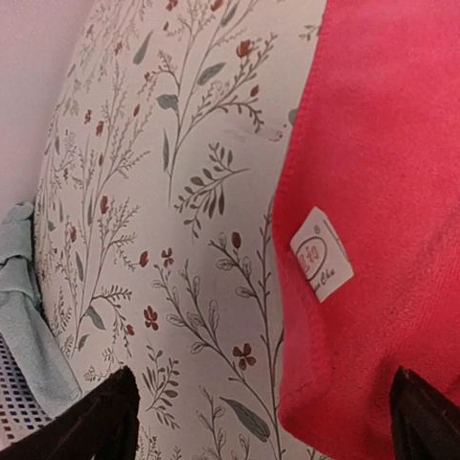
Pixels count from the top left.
Is the pixel column number of the blue towel @ (10,287) higher than that of the image's centre column?
=> No
Suppose the left side of the image were blacked out. Would the white tag @ (316,244) be hidden?
=> No
To tow the pink towel @ (431,149) further from the centre of the photo, which side of it should the rope be tied to, right or left?
=> Right
Would the pink towel @ (431,149) appear on the right or left if this photo were shown unmirrored?
=> Right
